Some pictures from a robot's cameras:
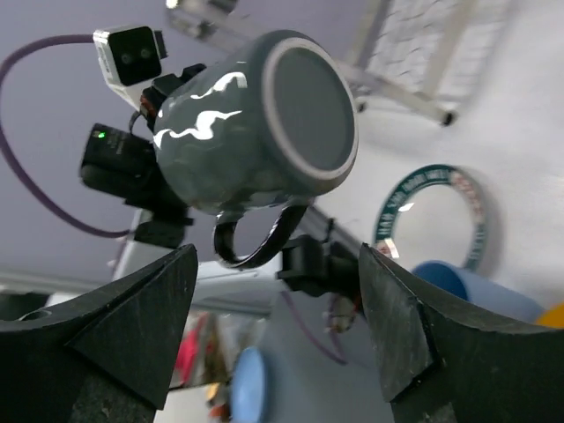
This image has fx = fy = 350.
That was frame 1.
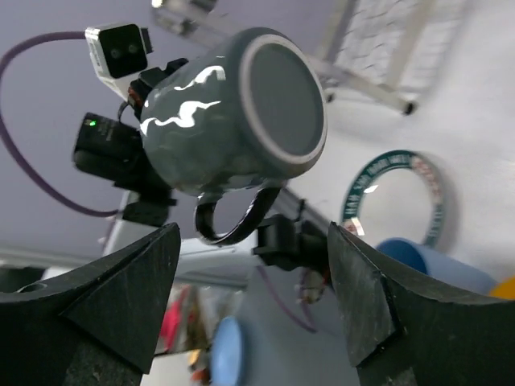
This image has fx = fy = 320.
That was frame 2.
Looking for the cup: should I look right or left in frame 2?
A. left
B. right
B
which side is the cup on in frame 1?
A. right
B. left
A
